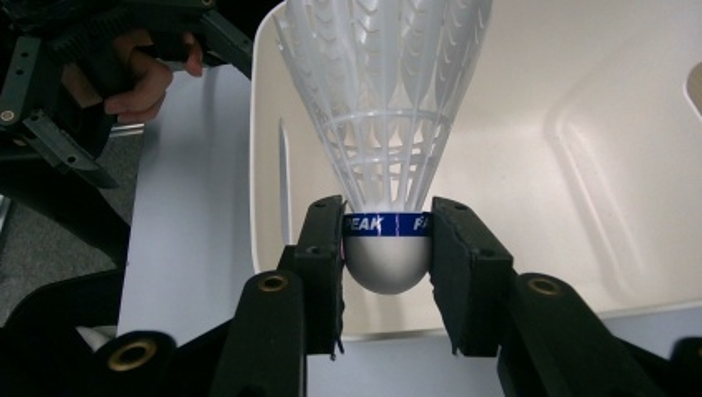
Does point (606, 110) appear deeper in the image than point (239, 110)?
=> nope
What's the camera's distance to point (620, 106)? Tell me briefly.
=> Close to 0.267 m.
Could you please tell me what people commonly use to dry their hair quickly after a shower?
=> A hair dryer
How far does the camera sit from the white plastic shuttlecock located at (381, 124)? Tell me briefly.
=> About 0.089 m.
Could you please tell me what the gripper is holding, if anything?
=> A white plastic shuttlecock
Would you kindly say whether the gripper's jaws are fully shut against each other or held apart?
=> The jaws are held apart, closed around an object rather than fully shut.
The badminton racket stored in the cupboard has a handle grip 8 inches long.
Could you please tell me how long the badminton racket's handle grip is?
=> The badminton racket's handle grip is 8 inches long.
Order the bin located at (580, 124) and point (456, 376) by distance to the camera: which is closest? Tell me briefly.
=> The nearer one is point (456, 376).
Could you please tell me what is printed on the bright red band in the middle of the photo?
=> The band is actually blue, not red, and it has white lettering on it.
